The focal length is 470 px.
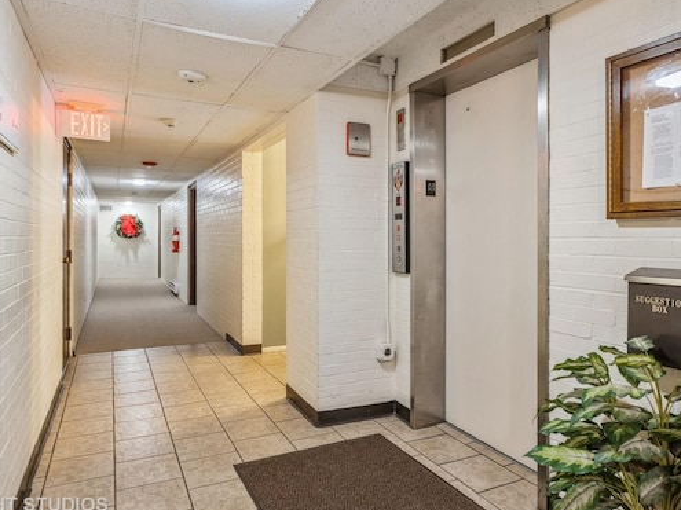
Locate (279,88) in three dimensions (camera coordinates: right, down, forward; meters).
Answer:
(-0.42, -1.16, 3.25)

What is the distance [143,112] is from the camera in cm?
392

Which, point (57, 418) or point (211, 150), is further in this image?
point (211, 150)

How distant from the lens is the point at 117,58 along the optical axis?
274 cm

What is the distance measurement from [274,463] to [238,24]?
2392mm

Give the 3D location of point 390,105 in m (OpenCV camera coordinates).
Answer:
(0.36, -1.08, 3.37)

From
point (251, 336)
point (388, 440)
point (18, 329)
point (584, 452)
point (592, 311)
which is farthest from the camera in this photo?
point (251, 336)

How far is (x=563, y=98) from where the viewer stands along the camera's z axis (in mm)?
2091

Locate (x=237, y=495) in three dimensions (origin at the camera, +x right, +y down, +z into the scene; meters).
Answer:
(-0.52, 1.22, 2.46)

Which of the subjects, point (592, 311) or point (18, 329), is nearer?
point (592, 311)

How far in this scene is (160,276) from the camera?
47.5ft

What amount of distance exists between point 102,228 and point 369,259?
13023 mm

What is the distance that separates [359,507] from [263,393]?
1.85 meters

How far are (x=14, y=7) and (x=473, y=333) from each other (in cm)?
297

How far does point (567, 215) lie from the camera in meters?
2.09

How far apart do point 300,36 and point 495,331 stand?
202 centimetres

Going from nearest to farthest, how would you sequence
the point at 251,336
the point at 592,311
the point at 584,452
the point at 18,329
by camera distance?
the point at 584,452 < the point at 592,311 < the point at 18,329 < the point at 251,336

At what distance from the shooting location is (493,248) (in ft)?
9.35

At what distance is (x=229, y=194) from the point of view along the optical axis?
601 centimetres

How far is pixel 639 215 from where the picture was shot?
1.76 m

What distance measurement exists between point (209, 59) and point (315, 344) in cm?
197

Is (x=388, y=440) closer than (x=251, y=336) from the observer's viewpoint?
Yes

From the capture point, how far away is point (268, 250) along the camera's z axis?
5.48 metres
